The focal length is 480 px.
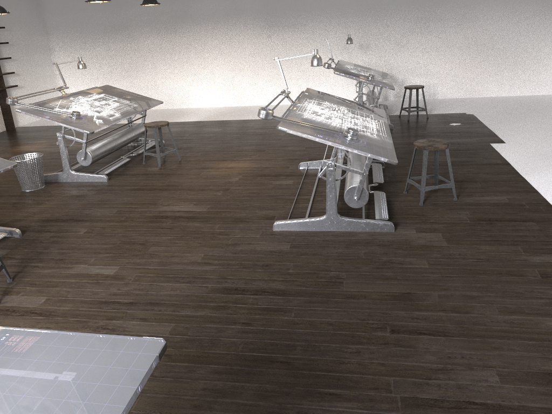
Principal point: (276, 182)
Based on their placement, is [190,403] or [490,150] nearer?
[190,403]

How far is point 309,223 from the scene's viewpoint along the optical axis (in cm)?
388

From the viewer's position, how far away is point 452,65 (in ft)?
30.3

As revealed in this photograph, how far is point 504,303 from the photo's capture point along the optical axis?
9.11 ft

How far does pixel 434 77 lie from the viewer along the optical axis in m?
9.37

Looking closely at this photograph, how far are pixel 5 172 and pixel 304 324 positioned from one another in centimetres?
525

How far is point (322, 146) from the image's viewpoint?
6.47m

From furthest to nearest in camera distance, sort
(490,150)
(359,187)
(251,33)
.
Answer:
(251,33), (490,150), (359,187)

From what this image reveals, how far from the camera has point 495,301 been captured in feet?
9.18

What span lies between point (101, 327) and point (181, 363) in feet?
2.13

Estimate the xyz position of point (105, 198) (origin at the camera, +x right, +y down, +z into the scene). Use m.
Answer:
(-1.80, 0.17, 5.03)

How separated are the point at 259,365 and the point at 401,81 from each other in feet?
26.6

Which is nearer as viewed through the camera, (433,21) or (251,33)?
(433,21)

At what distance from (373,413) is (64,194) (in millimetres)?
4276

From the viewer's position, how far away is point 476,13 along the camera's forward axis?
8.89m

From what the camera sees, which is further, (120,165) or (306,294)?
(120,165)

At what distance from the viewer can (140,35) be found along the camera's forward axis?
10099 millimetres

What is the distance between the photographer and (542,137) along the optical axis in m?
6.20

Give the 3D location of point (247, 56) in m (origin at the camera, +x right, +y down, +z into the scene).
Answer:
(-0.58, -2.59, 9.86)

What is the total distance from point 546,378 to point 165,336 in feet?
6.33

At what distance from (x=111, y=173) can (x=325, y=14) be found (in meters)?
5.56

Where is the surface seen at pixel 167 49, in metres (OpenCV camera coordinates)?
(-2.30, -2.80, 10.10)

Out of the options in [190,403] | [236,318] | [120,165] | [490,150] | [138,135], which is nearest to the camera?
[190,403]
